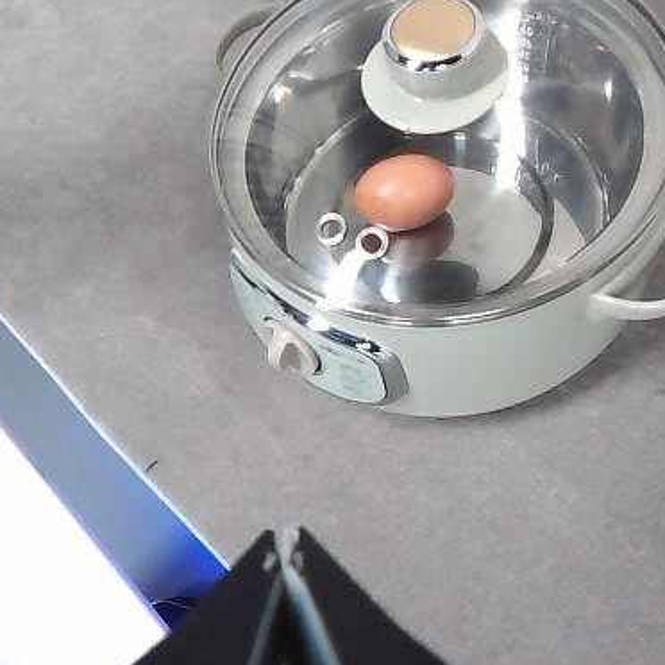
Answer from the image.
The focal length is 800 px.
### In this picture, how far from the camera is the knob located at (290, 353)?
17.4 inches

### i wonder if the egg located at (404, 192) is wider than 4 inches
(Y/N)
N

### Work out which of the pot and the egg located at (404, 192) is closer to the camera.
the pot

